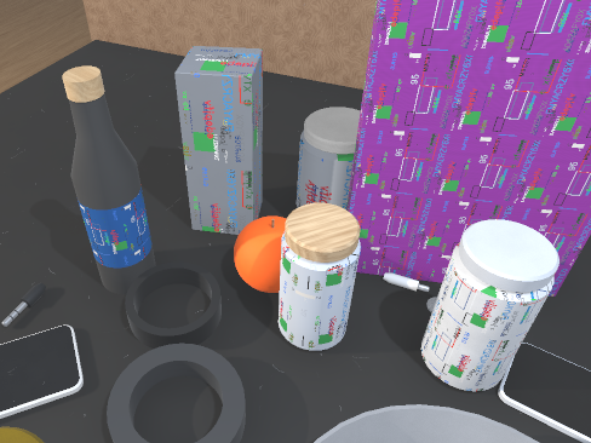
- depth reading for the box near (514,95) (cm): 41.2
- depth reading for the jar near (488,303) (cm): 38.5
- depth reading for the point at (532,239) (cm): 39.8
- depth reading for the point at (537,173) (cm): 45.6
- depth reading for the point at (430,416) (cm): 39.7
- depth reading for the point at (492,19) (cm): 37.7
